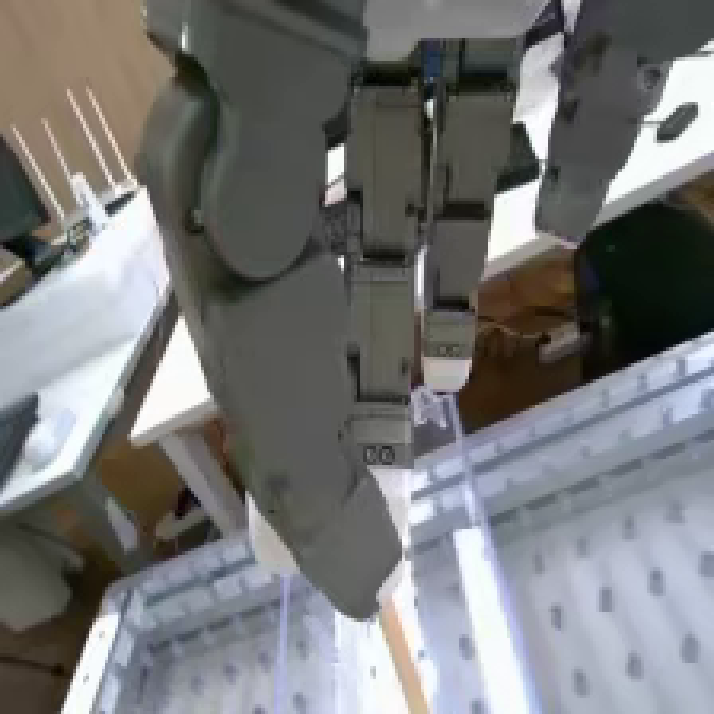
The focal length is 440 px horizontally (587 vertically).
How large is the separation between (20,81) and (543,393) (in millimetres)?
2878

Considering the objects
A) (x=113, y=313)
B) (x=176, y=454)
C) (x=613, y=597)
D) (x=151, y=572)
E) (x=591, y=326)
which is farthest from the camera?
(x=591, y=326)

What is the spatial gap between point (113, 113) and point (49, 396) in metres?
2.044

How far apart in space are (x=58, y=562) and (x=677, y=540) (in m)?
2.036

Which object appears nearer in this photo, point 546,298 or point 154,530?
point 546,298

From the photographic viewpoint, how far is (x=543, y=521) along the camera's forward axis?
0.267 meters

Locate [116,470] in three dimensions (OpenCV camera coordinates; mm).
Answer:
(-1248, 441, 2208)

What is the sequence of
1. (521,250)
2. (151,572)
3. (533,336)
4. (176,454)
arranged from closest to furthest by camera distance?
(151,572) < (521,250) < (176,454) < (533,336)

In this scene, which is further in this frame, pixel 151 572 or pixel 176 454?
pixel 176 454

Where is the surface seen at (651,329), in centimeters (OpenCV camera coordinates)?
(52.8, -3.5, 78.8)

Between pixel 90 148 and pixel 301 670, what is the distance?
9.497ft

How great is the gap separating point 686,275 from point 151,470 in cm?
212.8

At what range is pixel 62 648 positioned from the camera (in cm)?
149.9

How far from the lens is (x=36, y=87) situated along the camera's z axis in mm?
2369

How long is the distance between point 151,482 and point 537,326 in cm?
175.6

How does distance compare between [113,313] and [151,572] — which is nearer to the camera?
[151,572]

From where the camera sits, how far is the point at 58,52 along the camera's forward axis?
2.304m

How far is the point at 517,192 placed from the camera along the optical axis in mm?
648

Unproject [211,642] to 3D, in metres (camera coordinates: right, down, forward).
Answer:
(-0.108, 0.156, 0.313)

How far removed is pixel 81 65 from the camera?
7.640 ft

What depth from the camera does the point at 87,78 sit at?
2.355 m

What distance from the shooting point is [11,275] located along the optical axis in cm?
100.8

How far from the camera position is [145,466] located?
2.124m
